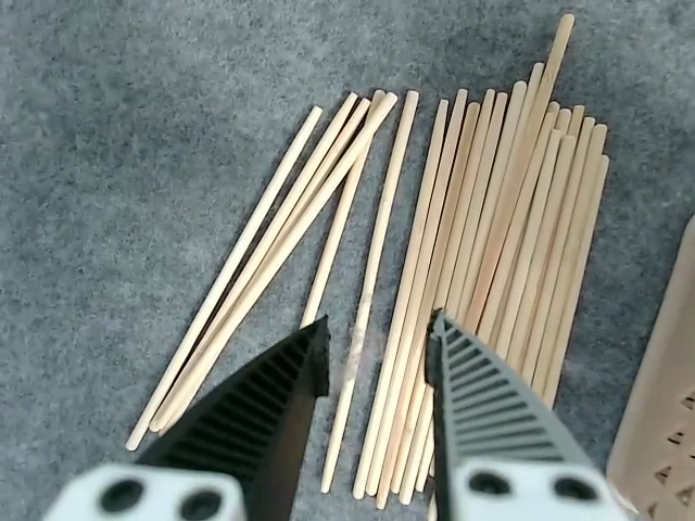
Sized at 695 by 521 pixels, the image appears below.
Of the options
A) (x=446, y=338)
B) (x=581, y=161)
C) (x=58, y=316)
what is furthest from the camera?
(x=58, y=316)

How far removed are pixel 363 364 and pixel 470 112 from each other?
124mm

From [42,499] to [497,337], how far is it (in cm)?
24.5

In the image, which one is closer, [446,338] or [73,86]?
[446,338]

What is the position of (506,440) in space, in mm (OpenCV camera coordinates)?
(27, 31, 85)

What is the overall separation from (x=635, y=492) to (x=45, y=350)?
0.915 feet

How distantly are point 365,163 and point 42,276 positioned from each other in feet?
0.560

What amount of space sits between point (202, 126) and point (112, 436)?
16.0 cm

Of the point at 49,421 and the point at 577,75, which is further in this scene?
the point at 49,421

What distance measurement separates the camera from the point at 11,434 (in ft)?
0.832

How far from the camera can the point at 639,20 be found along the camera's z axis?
0.209m

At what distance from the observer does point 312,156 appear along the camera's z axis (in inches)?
8.83

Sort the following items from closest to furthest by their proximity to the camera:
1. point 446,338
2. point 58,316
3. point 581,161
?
point 446,338 < point 581,161 < point 58,316

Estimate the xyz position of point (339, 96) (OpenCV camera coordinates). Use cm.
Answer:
(-0.4, -7.5, 22.5)

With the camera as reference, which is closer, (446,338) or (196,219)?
(446,338)

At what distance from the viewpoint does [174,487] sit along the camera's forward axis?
0.245 ft

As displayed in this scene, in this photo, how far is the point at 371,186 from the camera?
226 millimetres

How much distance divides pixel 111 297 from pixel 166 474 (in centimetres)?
18.8

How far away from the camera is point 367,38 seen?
0.223 metres

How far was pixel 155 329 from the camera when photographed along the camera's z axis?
0.241 m

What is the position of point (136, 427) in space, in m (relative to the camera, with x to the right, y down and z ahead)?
(-0.103, 0.082, 0.241)

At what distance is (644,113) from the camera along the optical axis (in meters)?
0.210

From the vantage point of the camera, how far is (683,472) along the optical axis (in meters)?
0.172
